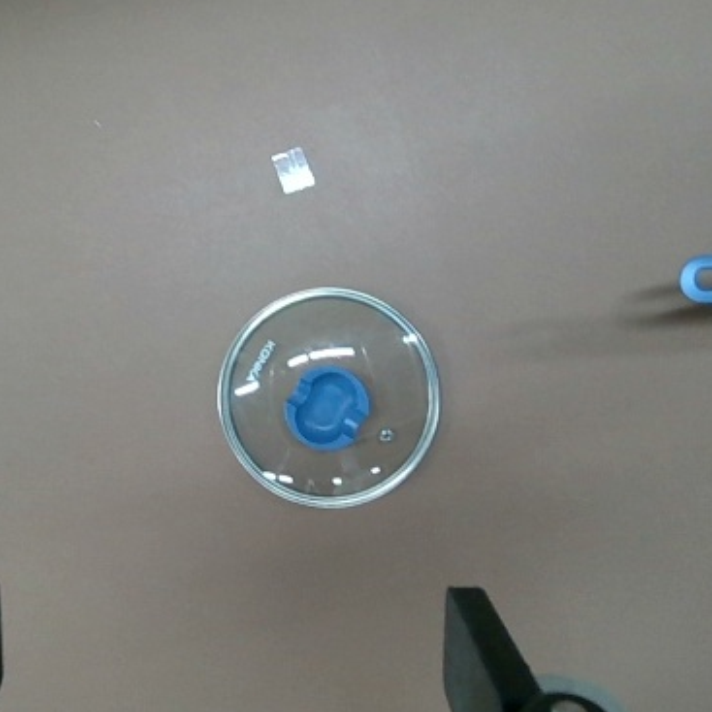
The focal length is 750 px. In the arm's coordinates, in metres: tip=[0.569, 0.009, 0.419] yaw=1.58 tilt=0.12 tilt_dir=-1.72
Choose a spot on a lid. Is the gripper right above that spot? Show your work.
Lid: pixel (328, 400)
Going straight down, the gripper lands at: (324, 357)
Offset right in the image ≈ 0.005 m
Offset up in the image ≈ -0.027 m
Image right, in the arm's axes = (cos(yaw), sin(yaw)) = (cos(1.58), sin(1.58)) = (-0.009, 1.000)
Image up, in the arm's axes = (-sin(yaw), cos(yaw)) = (-1.000, -0.009)
Move = offset right · image right + offset up · image up = 0.005 · (-0.009, 1.000) + (-0.027) · (-1.000, -0.009) = (0.027, 0.005) m
Target = tip + move = (0.569, 0.009) + (0.027, 0.005) = (0.596, 0.014) m
Length of the move = √(0.027² + 0.005²) = 0.027 m
Lined up (within 0.02 m)? 0.027 ≥ 0.02, so no
